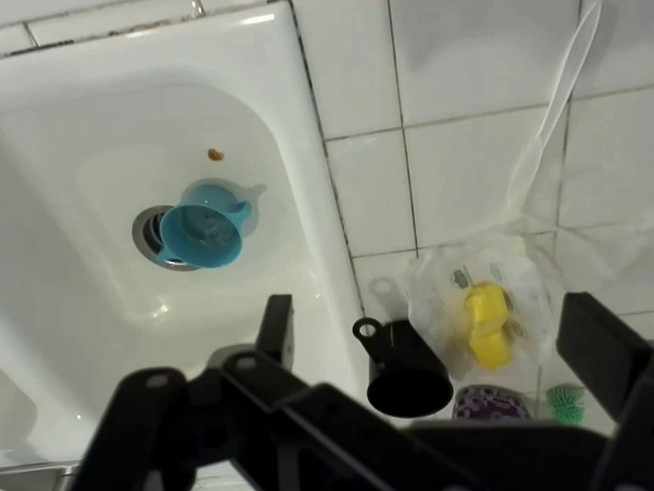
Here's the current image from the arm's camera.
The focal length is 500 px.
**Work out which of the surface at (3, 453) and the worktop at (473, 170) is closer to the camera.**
worktop at (473, 170)

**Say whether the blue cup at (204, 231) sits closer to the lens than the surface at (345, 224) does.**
no

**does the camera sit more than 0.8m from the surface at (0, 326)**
no

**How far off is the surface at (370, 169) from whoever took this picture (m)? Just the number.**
0.367

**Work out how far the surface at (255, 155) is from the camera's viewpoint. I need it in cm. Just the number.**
56.4

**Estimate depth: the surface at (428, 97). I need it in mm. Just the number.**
331

